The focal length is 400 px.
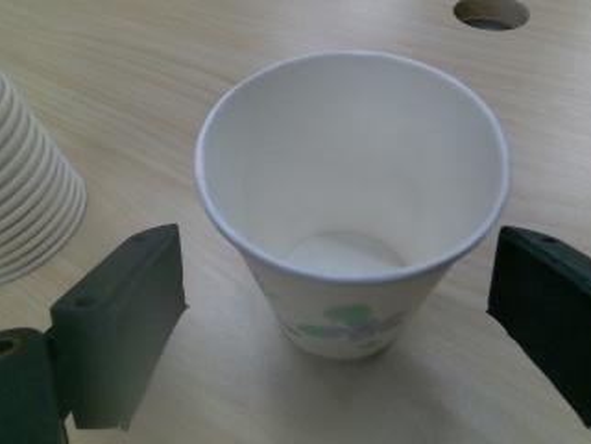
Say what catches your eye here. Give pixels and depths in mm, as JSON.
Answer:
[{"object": "single white paper cup", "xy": [353, 202], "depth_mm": 157}]

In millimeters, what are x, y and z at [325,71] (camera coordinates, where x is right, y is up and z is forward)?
(9, 44, 118)

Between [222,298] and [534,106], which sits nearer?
[222,298]

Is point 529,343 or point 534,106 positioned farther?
point 534,106

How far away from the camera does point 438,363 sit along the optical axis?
0.140 m

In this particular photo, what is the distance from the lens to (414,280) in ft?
0.252

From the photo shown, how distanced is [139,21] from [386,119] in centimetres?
26.1

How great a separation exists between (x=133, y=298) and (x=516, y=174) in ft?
0.593

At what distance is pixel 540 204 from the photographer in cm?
17.7

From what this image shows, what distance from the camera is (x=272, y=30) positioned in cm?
28.3

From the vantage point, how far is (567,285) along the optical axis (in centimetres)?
7.2

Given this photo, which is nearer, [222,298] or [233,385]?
[233,385]

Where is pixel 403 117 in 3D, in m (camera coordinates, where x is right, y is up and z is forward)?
(0.033, 0.032, 0.122)

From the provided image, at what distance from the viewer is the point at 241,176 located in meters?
0.118

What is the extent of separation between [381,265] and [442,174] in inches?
2.14

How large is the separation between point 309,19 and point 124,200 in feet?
0.620

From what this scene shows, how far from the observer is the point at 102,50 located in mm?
283

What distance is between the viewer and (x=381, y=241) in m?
0.168
